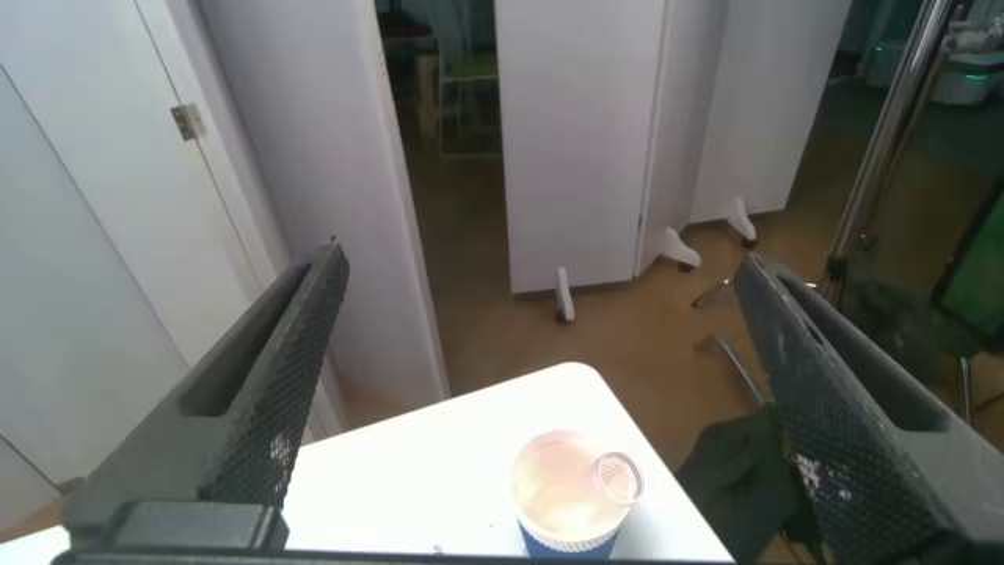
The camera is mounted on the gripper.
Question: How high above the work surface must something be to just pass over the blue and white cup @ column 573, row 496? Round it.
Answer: 4 in

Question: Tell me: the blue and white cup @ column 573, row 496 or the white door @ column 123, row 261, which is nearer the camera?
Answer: the blue and white cup

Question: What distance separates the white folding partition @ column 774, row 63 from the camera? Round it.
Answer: 62 in

